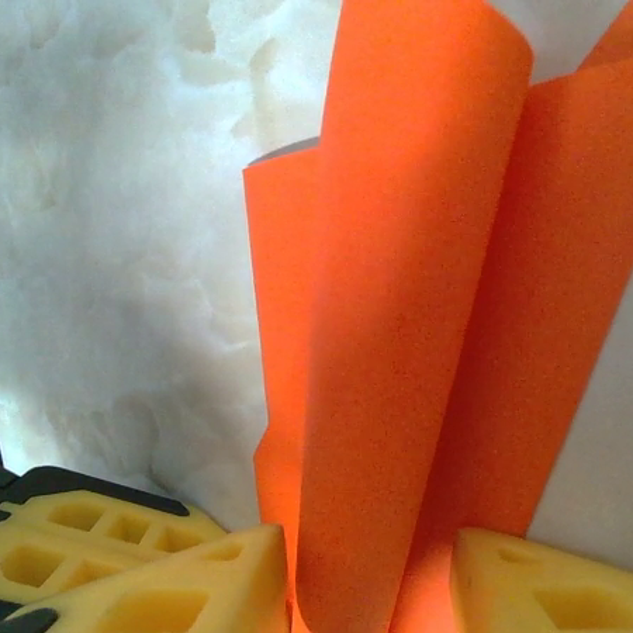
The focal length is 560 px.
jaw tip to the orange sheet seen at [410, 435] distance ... 2.7 cm
